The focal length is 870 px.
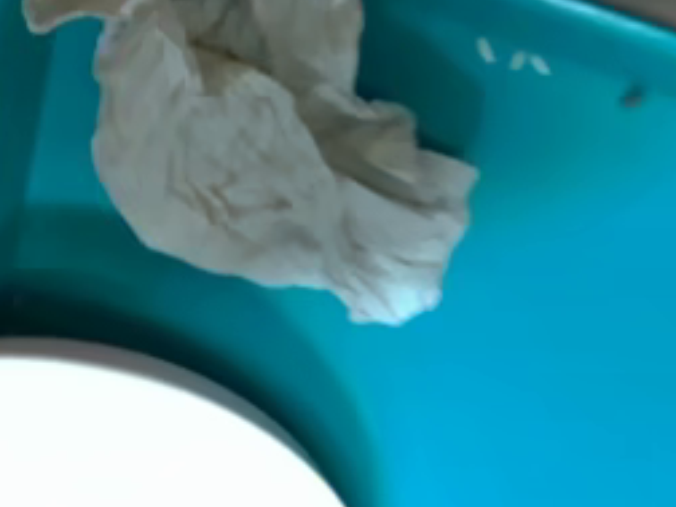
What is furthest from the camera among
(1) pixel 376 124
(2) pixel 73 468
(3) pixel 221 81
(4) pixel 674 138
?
(2) pixel 73 468

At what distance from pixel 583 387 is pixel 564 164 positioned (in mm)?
67

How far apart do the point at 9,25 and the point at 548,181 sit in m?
0.131

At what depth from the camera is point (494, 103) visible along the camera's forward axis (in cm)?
20.5

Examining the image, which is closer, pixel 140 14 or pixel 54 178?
pixel 140 14

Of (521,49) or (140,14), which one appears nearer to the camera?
(140,14)

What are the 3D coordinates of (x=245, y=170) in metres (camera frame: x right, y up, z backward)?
(-0.018, 0.017, -0.174)

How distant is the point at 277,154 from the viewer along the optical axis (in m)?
0.170

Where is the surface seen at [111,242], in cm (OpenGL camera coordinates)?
(-6.0, 0.3, -23.1)

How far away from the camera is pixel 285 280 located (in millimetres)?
201

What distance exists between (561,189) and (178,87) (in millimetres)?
101

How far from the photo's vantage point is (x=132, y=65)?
16.3 centimetres

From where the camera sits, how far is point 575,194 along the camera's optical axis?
0.214 m

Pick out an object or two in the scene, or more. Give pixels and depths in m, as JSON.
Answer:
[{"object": "crumpled white napkin", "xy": [261, 116], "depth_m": 0.164}]

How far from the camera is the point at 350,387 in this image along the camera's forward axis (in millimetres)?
247

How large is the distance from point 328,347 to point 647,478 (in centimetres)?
10.3

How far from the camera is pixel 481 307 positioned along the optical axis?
232mm

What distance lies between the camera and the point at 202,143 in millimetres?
170
